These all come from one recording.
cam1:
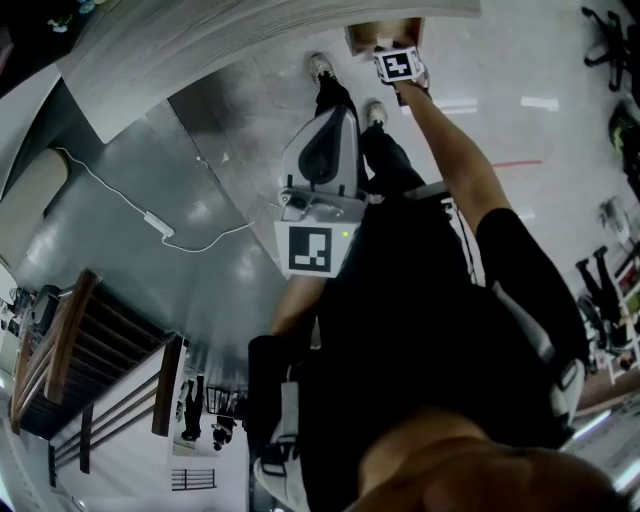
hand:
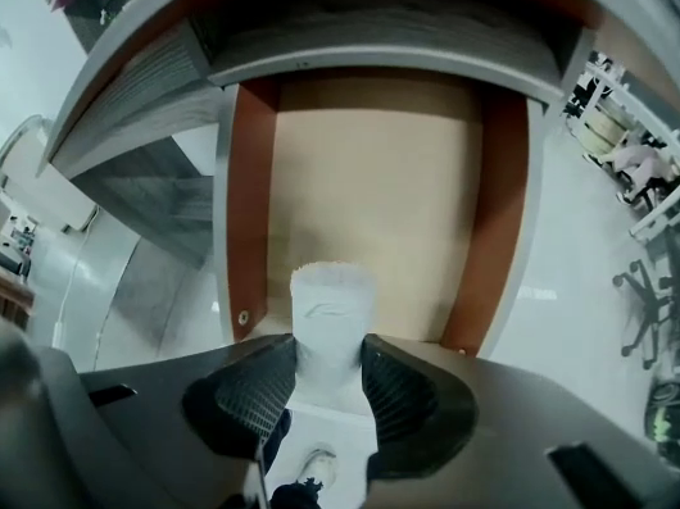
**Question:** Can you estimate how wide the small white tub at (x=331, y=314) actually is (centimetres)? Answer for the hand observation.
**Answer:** 4.0 centimetres

